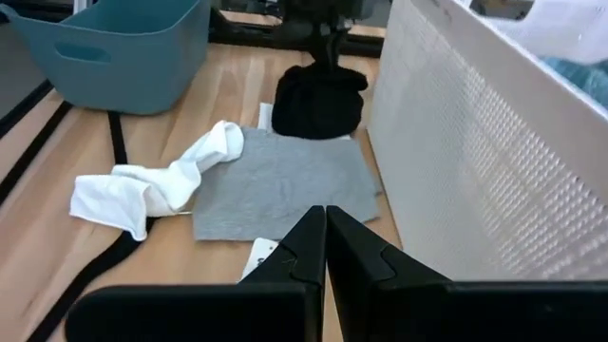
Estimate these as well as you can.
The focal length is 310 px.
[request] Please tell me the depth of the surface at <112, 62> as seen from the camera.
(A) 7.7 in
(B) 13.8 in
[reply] B
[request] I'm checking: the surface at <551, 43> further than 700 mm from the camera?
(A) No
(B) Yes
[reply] A
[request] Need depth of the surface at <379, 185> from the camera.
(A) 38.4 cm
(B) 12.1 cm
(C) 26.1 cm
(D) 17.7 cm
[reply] A
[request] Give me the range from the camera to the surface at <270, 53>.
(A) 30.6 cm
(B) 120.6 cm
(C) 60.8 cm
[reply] C
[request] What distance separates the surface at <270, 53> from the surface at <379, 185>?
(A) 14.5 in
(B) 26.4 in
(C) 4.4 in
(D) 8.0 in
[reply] A
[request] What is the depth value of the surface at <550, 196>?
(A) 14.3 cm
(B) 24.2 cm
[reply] A
